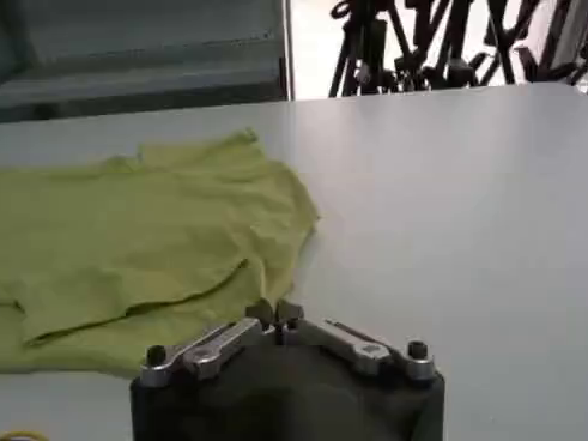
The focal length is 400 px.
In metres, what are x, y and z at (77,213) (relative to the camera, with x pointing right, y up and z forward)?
(-0.217, 0.007, 0.381)

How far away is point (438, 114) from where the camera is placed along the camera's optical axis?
1.756 feet

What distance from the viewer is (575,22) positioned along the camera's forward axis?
1160 millimetres

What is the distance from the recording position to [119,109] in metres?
1.430

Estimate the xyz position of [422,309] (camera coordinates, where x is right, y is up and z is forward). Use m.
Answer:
(0.082, -0.058, 0.262)

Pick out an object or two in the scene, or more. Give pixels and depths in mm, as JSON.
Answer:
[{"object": "T-shirt", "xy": [94, 252], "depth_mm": 324}]

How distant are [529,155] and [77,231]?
460 mm

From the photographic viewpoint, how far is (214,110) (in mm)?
607

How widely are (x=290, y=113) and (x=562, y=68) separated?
0.973 meters

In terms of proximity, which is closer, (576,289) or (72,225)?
(576,289)

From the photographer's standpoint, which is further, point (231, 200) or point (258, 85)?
point (258, 85)

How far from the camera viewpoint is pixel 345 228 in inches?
13.33

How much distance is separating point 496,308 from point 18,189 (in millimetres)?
481

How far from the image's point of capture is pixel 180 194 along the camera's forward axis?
0.398m

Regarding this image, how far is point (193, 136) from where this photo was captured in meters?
0.526

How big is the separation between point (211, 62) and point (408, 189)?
0.939 meters

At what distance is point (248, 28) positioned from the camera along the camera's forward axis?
1328 millimetres

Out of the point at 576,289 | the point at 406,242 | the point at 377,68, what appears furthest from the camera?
the point at 377,68
